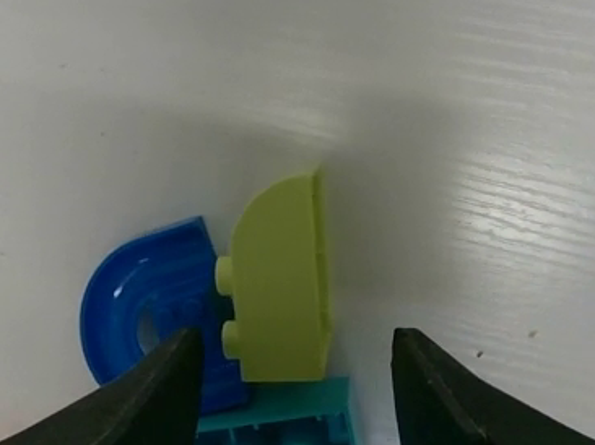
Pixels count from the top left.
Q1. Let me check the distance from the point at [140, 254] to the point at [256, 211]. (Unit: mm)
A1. 37 mm

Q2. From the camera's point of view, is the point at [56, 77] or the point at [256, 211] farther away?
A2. the point at [56, 77]

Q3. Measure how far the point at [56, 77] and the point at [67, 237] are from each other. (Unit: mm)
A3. 43 mm

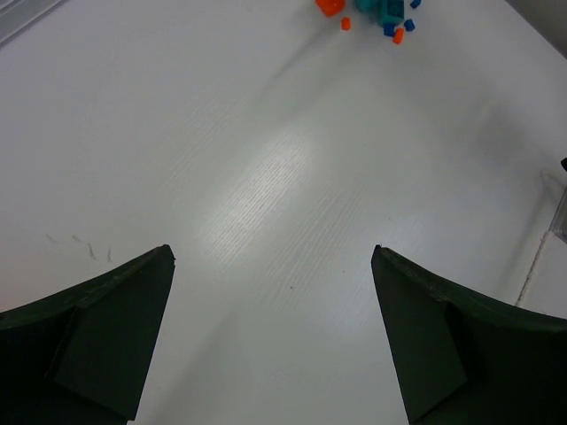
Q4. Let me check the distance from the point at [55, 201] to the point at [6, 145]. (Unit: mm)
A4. 75 mm

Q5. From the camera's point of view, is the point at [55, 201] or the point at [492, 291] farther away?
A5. the point at [492, 291]

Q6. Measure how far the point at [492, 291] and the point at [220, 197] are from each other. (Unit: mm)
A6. 395 mm

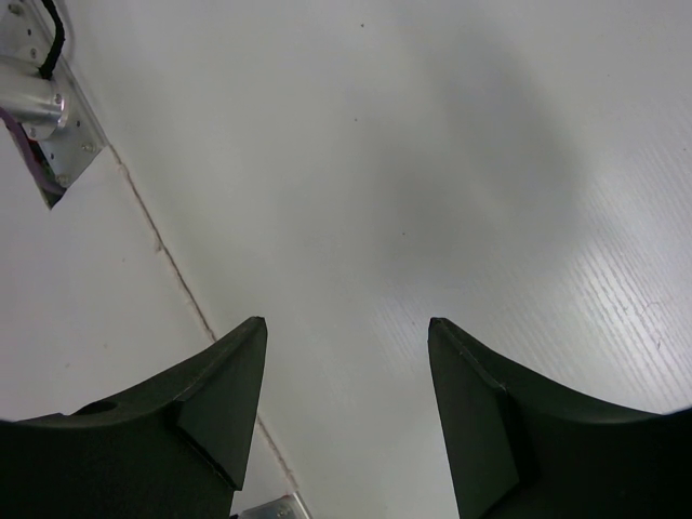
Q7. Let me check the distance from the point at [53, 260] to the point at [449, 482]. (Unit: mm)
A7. 507 mm

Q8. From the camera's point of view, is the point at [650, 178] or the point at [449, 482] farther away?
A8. the point at [449, 482]

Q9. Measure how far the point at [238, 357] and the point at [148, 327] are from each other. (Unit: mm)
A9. 401 mm

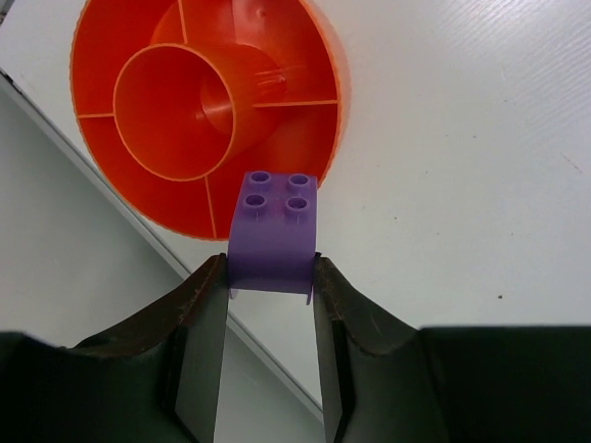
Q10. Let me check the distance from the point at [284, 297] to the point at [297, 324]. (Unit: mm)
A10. 28 mm

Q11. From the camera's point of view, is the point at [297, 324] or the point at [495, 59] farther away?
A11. the point at [297, 324]

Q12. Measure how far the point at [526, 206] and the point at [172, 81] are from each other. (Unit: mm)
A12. 242 mm

